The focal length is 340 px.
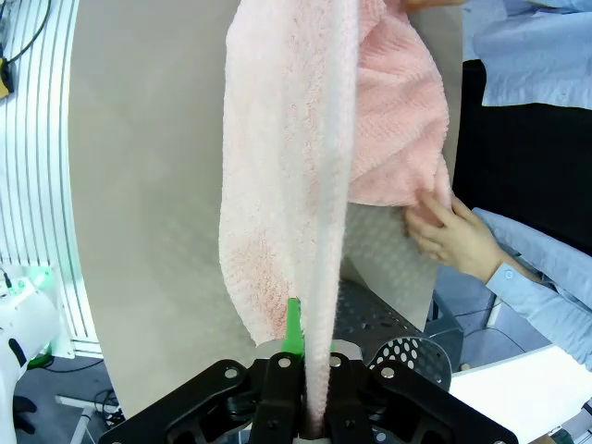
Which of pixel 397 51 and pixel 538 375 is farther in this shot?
pixel 538 375

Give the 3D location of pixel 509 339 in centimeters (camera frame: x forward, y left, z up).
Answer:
(188.4, -144.3, -75.4)

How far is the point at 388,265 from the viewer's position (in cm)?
52.8

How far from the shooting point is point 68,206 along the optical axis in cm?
54.6

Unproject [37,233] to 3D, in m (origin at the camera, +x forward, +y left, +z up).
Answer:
(0.547, 0.545, -0.010)

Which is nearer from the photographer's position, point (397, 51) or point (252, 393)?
point (252, 393)

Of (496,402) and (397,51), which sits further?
(496,402)

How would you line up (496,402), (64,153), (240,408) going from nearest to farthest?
1. (240,408)
2. (64,153)
3. (496,402)

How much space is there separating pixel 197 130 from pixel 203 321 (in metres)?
0.290

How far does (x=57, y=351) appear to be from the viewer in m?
0.608

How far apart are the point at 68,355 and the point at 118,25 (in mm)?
703

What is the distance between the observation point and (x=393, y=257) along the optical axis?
0.525 meters

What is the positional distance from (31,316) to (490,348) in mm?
2362

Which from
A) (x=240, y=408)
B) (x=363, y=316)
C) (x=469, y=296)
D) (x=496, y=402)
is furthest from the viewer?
(x=469, y=296)

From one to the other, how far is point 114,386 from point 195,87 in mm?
543

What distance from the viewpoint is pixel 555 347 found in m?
0.731

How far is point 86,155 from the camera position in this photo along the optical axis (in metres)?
0.400

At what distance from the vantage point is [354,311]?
388mm

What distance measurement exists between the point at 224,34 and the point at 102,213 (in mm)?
304

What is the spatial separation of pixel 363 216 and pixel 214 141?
0.244 m

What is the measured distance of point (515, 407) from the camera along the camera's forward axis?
76.0cm

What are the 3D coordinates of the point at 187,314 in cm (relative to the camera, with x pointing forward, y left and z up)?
(49.4, 17.5, -13.4)

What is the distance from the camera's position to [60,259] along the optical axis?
571 millimetres
